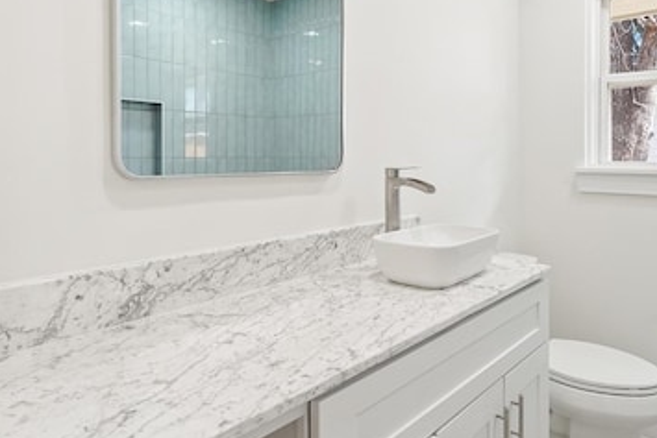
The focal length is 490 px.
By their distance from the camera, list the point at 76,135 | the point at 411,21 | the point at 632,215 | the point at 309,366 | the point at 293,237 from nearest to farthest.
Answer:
the point at 309,366 < the point at 76,135 < the point at 293,237 < the point at 411,21 < the point at 632,215

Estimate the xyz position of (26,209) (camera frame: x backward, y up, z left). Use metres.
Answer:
(-0.98, 0.03, 0.51)

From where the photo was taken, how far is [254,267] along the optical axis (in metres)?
1.28

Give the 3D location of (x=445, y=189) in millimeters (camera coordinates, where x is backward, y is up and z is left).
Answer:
(-1836, 116, -452)

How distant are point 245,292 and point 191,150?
36 cm

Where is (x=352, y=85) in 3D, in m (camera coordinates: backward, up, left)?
(-1.47, 0.41, -0.08)

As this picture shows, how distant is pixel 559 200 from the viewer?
2.17 meters

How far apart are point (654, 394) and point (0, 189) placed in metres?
1.84

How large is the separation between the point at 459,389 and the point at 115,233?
768 millimetres

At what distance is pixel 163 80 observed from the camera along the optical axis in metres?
1.12

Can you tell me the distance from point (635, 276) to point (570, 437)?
735mm

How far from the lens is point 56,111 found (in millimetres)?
992

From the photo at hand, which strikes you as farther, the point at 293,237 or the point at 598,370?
the point at 598,370

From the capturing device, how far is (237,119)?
4.10ft

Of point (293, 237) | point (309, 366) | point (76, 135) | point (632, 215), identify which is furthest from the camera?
point (632, 215)

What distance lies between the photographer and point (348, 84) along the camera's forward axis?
4.77ft

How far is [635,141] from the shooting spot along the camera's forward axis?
201 cm

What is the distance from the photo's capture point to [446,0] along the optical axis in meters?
1.77

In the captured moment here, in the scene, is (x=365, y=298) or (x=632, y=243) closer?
(x=365, y=298)

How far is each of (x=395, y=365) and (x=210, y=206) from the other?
0.58 m

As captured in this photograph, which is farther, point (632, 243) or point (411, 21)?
point (632, 243)

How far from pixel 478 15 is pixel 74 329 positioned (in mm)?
1763

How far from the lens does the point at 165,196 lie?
1.15 metres
